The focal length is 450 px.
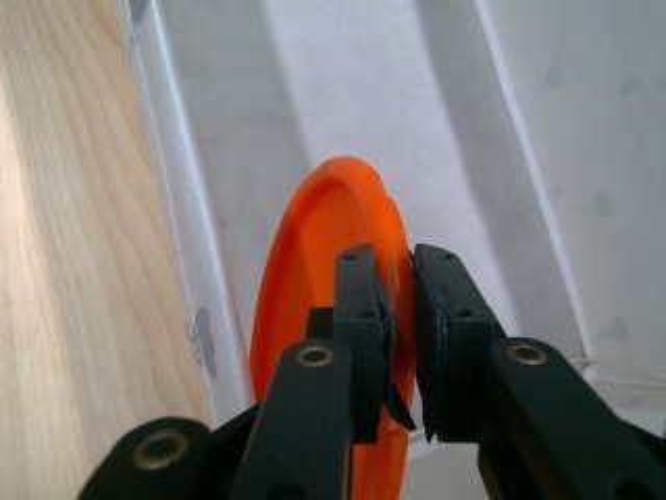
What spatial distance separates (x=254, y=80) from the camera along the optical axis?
32.5cm

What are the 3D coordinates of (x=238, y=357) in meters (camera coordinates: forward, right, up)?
(0.101, -0.021, -0.024)

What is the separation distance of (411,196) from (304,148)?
3.37 inches

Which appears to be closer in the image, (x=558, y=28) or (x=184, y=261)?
(x=184, y=261)

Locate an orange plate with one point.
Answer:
[329,271]

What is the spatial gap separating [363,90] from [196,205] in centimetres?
26.2

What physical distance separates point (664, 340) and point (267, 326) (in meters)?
0.261

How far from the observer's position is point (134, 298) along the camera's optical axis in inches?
11.20

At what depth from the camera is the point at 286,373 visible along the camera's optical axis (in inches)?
2.66

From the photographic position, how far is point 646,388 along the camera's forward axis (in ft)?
0.966

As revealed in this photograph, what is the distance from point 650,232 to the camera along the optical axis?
0.282 meters

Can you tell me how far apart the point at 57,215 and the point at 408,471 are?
27.9cm

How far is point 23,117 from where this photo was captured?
288 millimetres

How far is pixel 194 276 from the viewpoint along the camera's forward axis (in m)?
0.117

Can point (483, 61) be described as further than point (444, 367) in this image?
Yes

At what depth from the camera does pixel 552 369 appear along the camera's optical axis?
0.215ft

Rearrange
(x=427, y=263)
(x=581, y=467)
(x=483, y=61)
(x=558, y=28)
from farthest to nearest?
(x=483, y=61) > (x=558, y=28) > (x=427, y=263) > (x=581, y=467)

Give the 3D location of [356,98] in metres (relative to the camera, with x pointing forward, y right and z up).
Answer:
(0.339, 0.018, 0.114)
